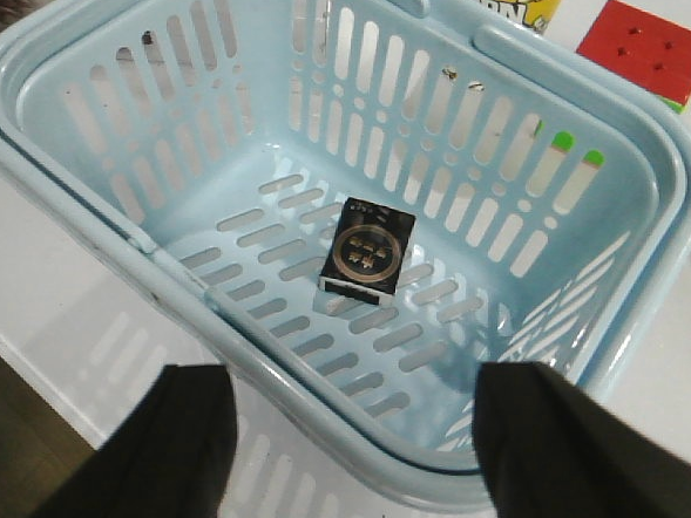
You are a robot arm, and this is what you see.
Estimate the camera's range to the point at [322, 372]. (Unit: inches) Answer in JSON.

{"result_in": 15.5}

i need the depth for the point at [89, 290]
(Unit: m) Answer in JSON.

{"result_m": 0.422}

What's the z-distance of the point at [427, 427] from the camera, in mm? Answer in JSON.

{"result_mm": 382}

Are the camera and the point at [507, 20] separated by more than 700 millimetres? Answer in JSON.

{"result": false}

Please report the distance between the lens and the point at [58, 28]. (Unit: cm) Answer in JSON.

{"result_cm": 28.9}

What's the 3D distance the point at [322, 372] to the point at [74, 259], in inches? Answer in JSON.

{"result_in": 8.1}

